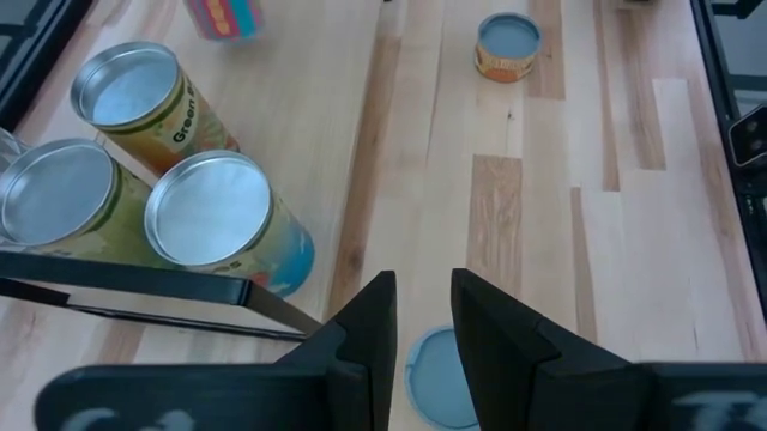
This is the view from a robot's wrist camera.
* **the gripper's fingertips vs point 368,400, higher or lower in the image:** higher
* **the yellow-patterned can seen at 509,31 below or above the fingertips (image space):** above
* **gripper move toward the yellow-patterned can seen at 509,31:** right by 0.115 m; up by 0.102 m; forward by 0.343 m
